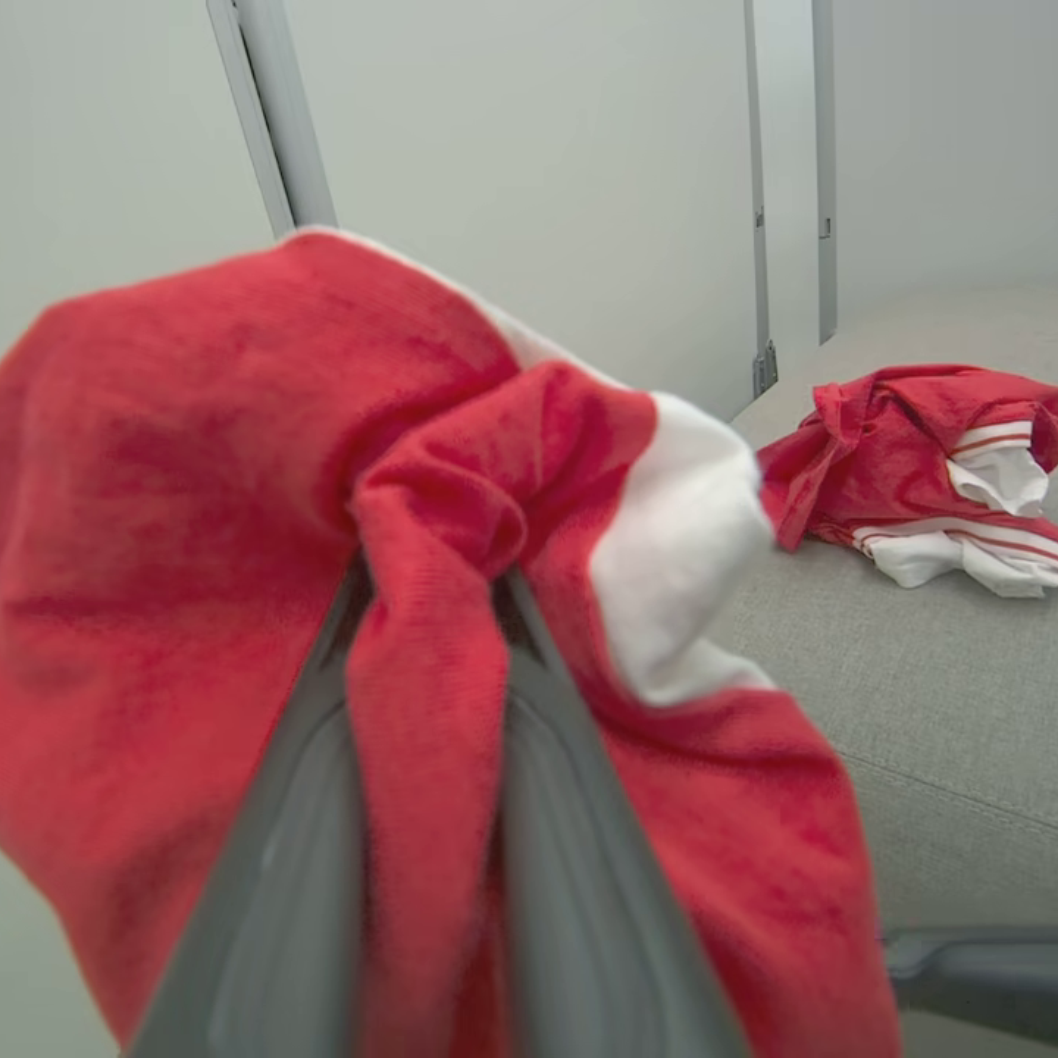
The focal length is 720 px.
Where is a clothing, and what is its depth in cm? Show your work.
Position in the image: (911, 468)
Edge pixels: (910, 587), (929, 365)
Size in the image = sqrt((929 - 910)^2 + (587 - 365)^2) = 223 px
Actual size: about 15.4 cm
Distance from the camera = focal length * actual size / size in the image = 720 * 15.4 / 223 = 49.7 cm
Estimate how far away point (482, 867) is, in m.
0.067
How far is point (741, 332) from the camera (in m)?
1.409
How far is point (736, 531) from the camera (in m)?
0.087
